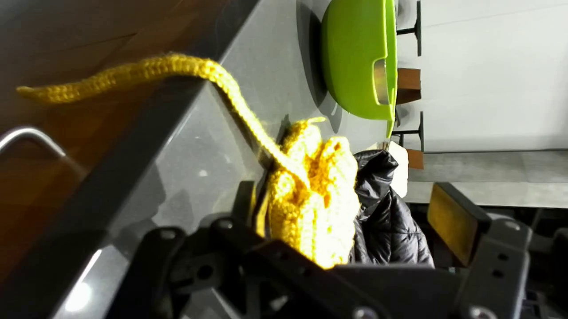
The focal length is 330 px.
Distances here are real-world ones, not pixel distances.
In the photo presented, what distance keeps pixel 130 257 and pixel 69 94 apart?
0.171m

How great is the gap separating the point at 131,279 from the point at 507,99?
16.639 feet

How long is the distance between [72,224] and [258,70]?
0.177 meters

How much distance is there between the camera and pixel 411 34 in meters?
4.004

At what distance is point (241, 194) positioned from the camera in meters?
0.240

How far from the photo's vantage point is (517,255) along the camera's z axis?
0.301 ft

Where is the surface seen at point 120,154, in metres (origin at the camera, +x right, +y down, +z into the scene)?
(-0.088, -0.003, 0.175)

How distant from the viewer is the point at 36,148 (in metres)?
0.234

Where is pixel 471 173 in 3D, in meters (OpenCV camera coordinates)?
(2.865, 0.207, 5.000)

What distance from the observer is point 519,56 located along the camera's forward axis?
12.229 ft

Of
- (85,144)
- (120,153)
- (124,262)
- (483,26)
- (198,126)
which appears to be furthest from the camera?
(483,26)

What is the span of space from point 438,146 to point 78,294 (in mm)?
5606

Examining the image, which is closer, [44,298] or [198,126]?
[44,298]

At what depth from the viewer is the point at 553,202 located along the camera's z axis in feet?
14.365

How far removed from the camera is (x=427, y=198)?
5.298 metres

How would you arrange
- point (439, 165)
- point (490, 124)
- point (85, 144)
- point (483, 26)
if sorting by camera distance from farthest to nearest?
point (439, 165), point (490, 124), point (483, 26), point (85, 144)

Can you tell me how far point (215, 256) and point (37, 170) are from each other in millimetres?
173

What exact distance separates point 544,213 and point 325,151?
546.9 cm

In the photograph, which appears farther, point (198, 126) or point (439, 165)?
point (439, 165)

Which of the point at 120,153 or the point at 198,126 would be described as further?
the point at 198,126

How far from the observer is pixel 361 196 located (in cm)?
52.2

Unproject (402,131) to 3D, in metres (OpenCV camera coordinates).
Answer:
(1.771, -0.425, 4.892)

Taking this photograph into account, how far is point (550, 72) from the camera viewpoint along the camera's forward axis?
3.736 m
